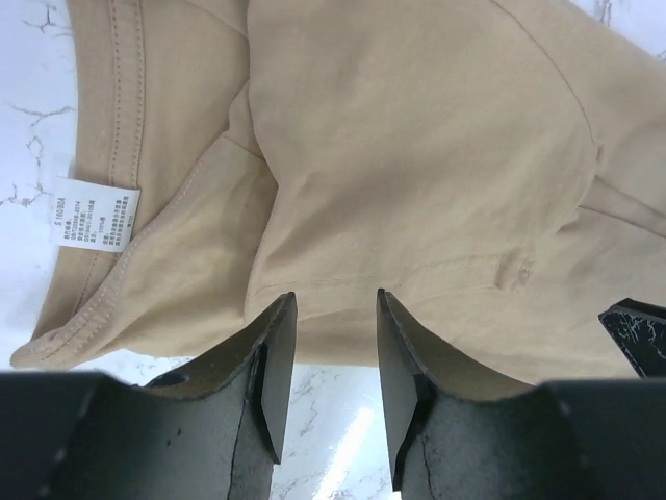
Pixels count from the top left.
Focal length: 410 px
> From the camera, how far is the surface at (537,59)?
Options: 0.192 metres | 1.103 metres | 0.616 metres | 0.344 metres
0.192 metres
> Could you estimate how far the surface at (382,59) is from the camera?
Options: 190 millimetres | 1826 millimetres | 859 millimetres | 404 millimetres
190 millimetres
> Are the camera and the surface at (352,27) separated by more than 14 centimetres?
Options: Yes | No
Yes
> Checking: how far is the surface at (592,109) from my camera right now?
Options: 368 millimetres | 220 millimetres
220 millimetres
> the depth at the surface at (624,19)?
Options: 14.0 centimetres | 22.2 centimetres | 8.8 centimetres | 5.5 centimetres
22.2 centimetres
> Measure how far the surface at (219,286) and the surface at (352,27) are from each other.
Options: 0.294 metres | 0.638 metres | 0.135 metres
0.135 metres
